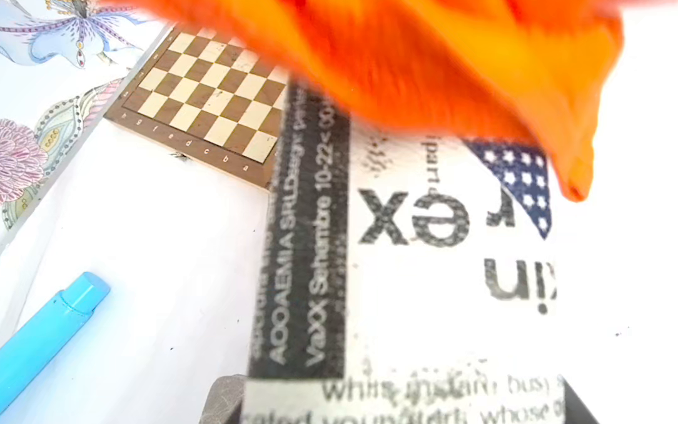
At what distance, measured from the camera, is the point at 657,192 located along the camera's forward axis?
259 millimetres

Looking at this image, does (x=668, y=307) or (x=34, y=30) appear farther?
(x=34, y=30)

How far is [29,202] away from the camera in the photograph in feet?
1.74

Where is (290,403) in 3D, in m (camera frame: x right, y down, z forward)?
(-0.006, 0.025, 0.066)

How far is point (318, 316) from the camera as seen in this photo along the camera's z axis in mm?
67

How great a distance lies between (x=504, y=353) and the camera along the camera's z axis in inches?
2.60

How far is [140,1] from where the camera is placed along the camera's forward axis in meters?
0.07

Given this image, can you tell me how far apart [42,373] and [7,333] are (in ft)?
0.21

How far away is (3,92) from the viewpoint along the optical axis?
48.9 cm

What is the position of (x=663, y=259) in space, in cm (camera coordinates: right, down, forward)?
(21.1, 2.9, 24.5)

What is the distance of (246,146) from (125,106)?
169 millimetres

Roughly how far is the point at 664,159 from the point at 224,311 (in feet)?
1.14

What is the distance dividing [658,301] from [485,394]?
25.0 cm

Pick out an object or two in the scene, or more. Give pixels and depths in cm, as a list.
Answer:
- case (419, 314): 6.6 cm
- chessboard (206, 100): 44.1 cm

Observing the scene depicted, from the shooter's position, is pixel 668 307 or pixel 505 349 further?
pixel 668 307

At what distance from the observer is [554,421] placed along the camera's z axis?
67 millimetres

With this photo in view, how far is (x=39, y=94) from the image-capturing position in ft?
1.68

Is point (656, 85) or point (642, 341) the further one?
point (656, 85)
